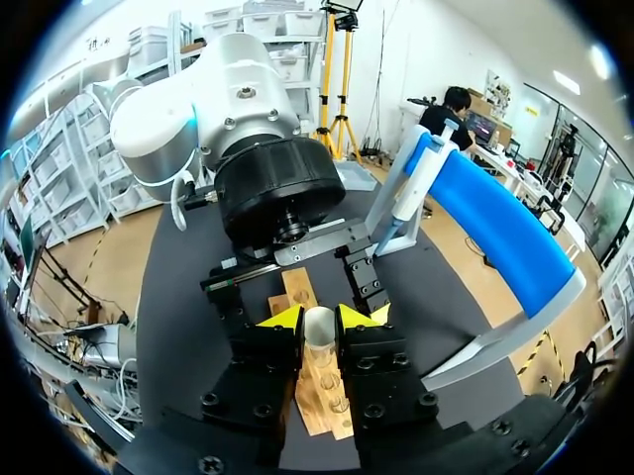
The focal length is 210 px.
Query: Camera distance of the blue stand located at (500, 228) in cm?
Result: 15.5 centimeters.
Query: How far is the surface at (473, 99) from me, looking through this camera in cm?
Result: 205.1 centimeters.
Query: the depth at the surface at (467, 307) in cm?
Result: 33.1 centimeters.
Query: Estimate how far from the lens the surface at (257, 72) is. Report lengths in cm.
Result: 14.2 centimeters.
